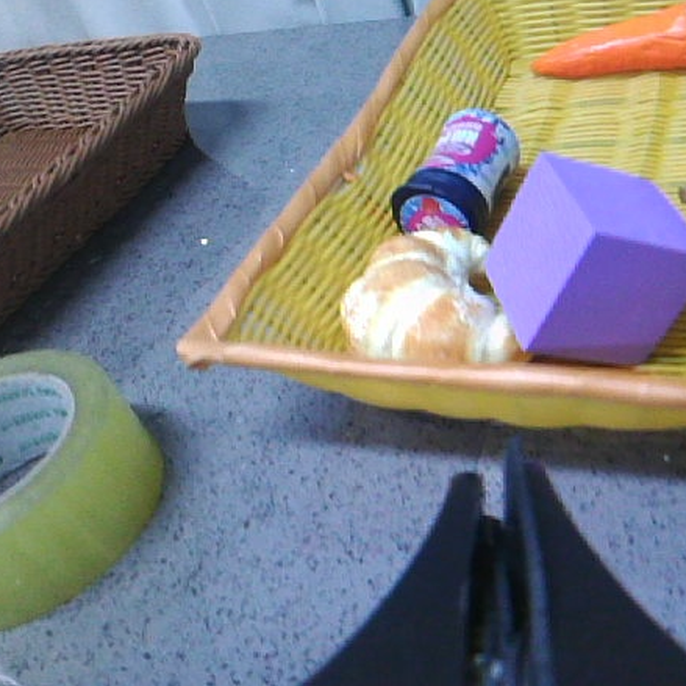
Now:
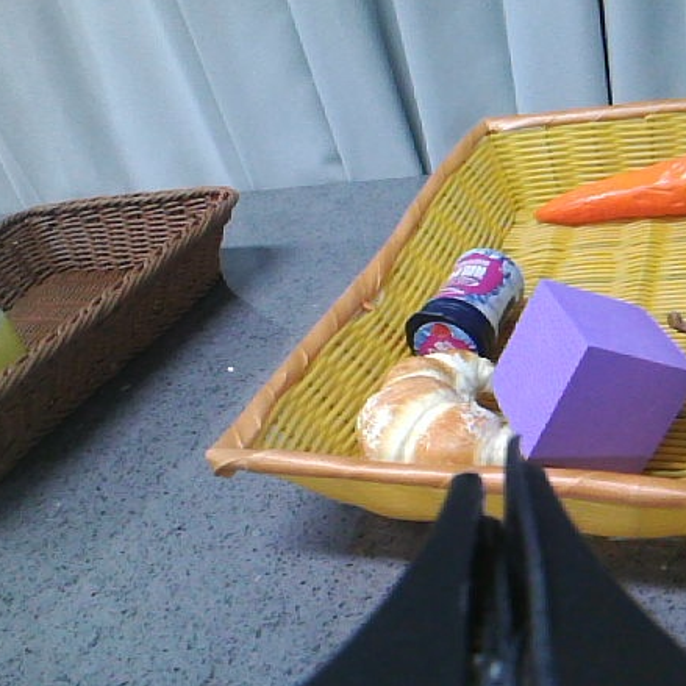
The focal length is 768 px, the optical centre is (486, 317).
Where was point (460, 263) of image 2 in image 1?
[449, 126]
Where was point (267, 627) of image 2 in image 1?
[256, 518]
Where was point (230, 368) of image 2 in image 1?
[204, 240]
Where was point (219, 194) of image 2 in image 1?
[179, 42]
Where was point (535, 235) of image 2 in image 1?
[531, 90]
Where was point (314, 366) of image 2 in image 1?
[292, 246]
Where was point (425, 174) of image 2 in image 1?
[408, 16]
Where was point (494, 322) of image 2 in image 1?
[487, 194]
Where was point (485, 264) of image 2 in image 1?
[477, 129]
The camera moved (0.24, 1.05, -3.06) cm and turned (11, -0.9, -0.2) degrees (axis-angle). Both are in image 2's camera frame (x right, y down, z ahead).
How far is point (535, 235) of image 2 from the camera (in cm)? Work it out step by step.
In image 1: (531, 90)
Lens distortion: small
Without the rotation = (531, 90) rotated by (-11, 0.9, 0.2) degrees = (542, 244)
Parallax in y = 244 - 235 = 9 px, too small to triangulate
Depth: about 57.4 cm
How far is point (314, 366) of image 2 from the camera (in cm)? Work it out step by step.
In image 1: (292, 246)
Lens distortion: small
Without the rotation = (292, 246) rotated by (-11, 0.9, 0.2) degrees = (305, 393)
Parallax in y = 393 - 366 = 27 px
Pixels from centre = 393 - 317 = 76 px
Depth = (focal length * move down - pixels from centre * move ahead) / parallax = (768 * 1.05 - 76 * (-3.06)) / 27 = (806.4 - (-232.56)) / 27 = 1038.96 / 27 = 38.5 cm
